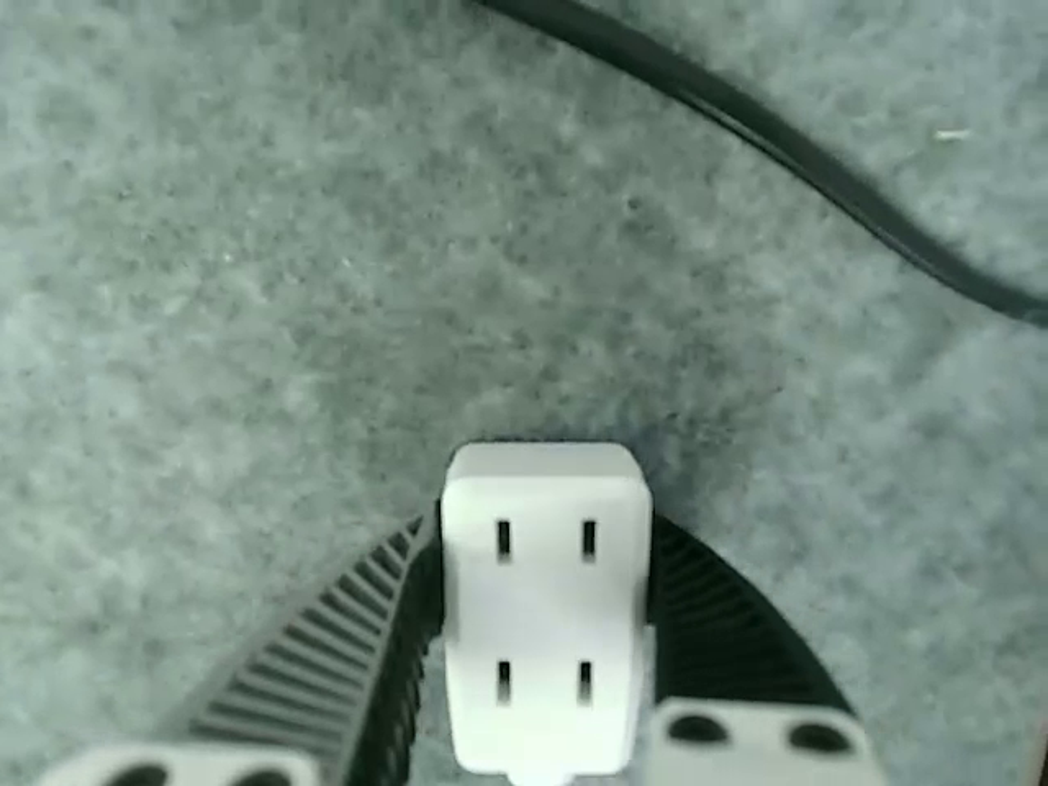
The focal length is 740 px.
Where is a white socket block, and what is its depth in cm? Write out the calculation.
Pixel: (544, 519)
Edges: (446, 614), (644, 614)
Size in pixels = 644 − 446 = 198 px
True size ≈ 2.8 cm
Depth = focal length × true size / size in pixels = 740 × 2.8 / 198 = 10.5 cm
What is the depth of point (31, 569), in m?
0.12
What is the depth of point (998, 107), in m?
0.09
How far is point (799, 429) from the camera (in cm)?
10.9
